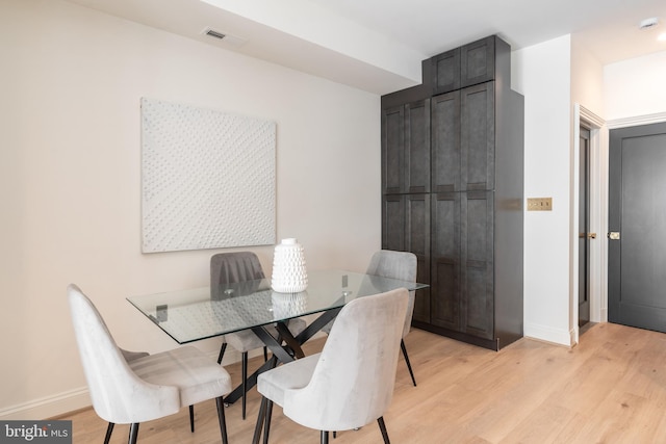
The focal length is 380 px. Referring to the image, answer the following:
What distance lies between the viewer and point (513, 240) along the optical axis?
3.42 metres

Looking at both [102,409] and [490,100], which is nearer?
[102,409]

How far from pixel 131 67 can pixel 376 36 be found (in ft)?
6.43

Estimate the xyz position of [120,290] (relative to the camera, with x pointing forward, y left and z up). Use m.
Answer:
(2.46, 1.39, -0.45)

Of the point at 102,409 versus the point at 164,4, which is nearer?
the point at 102,409

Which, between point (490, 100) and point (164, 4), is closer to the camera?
point (164, 4)

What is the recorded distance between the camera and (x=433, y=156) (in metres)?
3.65

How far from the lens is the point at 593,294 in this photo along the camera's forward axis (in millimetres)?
3957

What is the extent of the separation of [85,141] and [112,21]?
81cm

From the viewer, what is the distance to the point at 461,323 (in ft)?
11.3

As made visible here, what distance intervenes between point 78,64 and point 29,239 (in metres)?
1.09

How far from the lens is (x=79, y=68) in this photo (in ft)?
7.55

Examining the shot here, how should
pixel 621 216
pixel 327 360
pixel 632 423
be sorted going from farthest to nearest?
pixel 621 216, pixel 632 423, pixel 327 360

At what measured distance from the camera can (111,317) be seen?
8.00ft

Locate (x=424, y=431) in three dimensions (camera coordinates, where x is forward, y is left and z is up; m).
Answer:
(2.05, -0.50, -1.14)

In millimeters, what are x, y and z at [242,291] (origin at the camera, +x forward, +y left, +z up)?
(2236, 535, -414)

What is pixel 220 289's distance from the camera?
2.30 meters

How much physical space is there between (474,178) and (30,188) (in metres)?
3.20

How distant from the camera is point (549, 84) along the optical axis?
3377mm

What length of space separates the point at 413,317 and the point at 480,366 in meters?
1.02

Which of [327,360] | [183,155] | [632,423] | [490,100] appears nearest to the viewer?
[327,360]

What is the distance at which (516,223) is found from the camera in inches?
136

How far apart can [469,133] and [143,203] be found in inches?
106
